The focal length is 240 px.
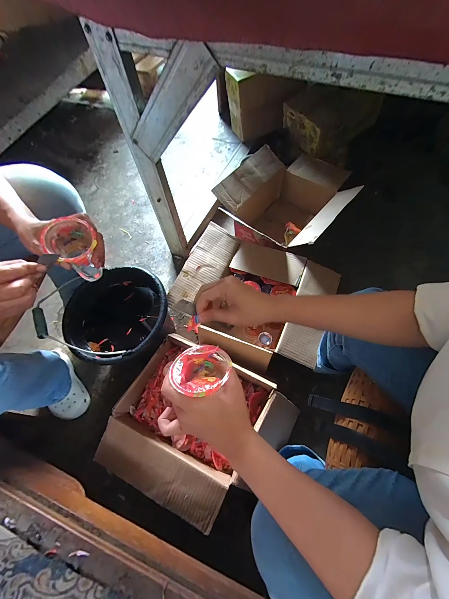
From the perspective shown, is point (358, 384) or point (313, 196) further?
point (313, 196)

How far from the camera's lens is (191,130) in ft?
4.71

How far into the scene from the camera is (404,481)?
27.3 cm

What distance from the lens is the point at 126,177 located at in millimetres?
1280

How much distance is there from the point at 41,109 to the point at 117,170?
1.171ft

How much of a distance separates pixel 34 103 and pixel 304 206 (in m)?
1.27

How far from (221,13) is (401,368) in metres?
0.63

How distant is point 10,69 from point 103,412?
1392 millimetres

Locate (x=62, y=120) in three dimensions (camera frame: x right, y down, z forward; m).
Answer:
(-0.924, -1.026, 1.529)

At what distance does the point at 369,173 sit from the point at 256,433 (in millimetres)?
1108

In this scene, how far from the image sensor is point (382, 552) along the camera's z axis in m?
0.20

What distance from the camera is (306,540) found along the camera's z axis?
0.21m

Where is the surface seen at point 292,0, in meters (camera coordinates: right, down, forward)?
(0.094, -0.392, 0.339)

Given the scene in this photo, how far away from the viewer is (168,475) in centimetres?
53.4

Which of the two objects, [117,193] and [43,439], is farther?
[117,193]

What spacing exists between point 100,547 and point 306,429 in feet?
1.71

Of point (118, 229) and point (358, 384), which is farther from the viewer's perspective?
point (118, 229)

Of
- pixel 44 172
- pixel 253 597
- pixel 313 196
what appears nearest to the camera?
pixel 253 597

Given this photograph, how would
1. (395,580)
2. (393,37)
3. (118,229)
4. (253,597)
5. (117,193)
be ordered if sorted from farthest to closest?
1. (117,193)
2. (118,229)
3. (253,597)
4. (393,37)
5. (395,580)

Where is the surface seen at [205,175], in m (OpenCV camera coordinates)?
(-0.084, -0.608, 1.246)

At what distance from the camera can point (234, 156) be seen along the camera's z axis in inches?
46.46

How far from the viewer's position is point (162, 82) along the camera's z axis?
493mm

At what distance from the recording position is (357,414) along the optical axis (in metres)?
0.39
